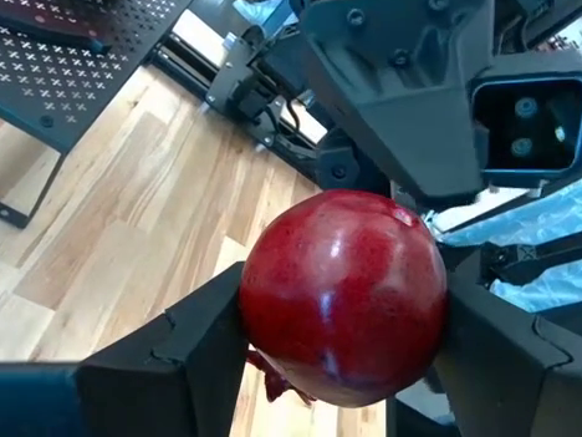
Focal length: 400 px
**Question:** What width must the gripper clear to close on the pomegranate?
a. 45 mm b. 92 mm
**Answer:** a

